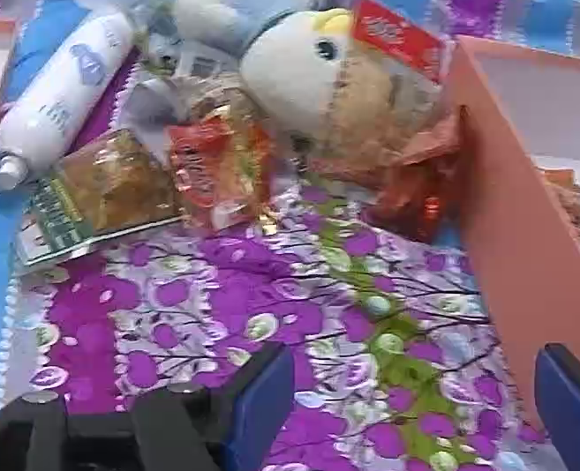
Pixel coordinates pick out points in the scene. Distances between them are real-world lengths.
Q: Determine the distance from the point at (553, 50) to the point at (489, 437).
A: about 67 centimeters
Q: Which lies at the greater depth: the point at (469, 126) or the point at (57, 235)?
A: the point at (469, 126)
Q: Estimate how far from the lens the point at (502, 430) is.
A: about 38 centimeters
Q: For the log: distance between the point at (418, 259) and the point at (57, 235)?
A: about 27 centimeters
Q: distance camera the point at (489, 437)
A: about 38 centimeters
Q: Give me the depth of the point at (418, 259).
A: about 50 centimeters
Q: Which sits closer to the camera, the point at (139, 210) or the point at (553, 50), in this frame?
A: the point at (139, 210)
